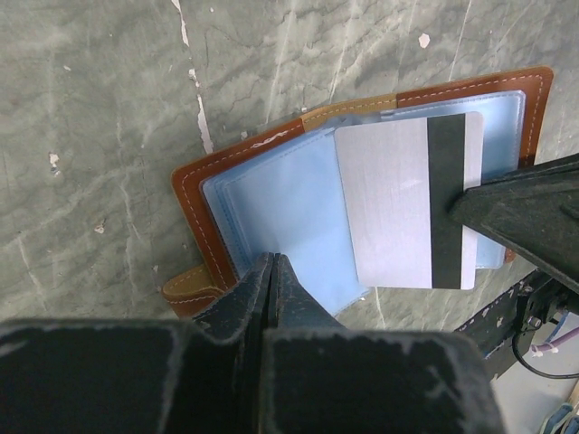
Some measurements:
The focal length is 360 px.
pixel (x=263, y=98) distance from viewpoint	13.6 centimeters
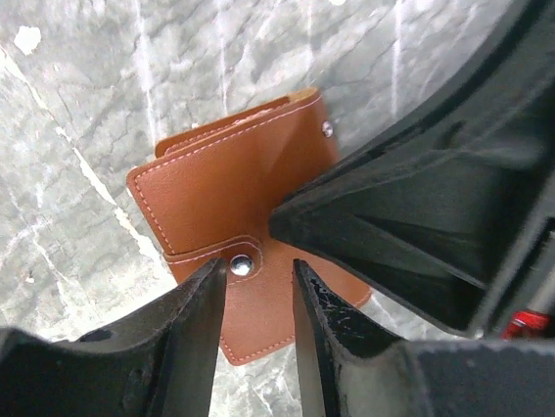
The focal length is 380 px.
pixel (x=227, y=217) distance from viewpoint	15.4 centimeters
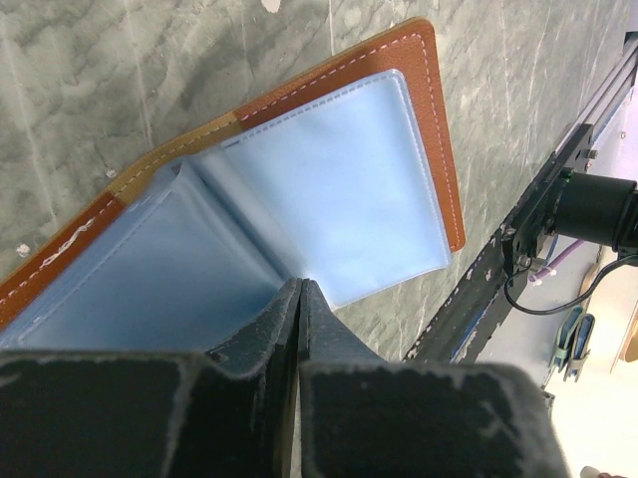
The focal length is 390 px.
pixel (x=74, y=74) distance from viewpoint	9.5 centimeters
